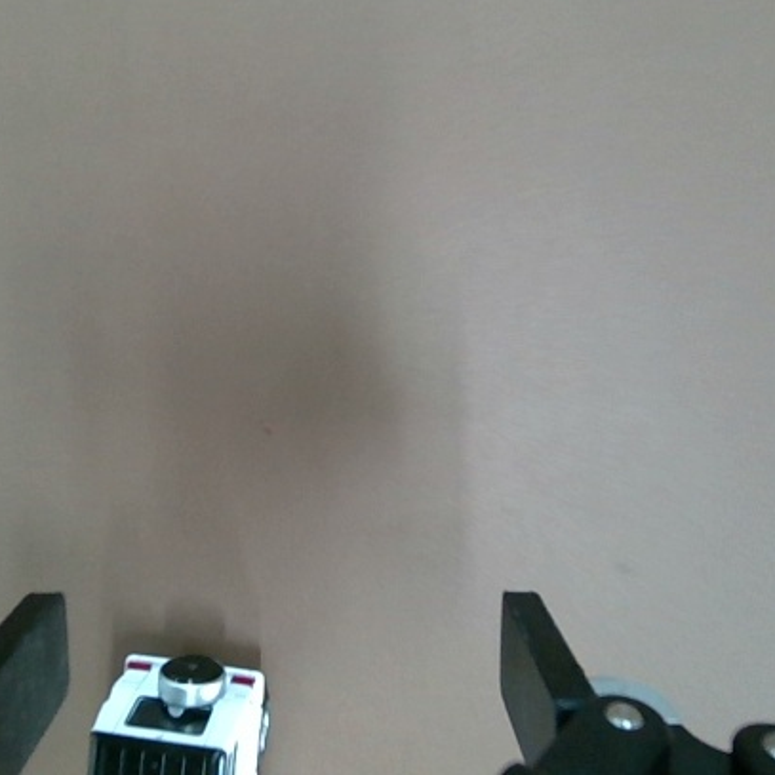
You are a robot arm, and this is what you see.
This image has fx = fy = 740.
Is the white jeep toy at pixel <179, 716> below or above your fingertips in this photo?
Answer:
below
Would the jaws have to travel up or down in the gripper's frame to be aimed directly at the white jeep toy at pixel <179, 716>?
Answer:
down
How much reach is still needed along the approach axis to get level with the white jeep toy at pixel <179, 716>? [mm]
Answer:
56 mm
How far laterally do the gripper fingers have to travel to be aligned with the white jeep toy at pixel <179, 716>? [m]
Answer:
0.037 m left
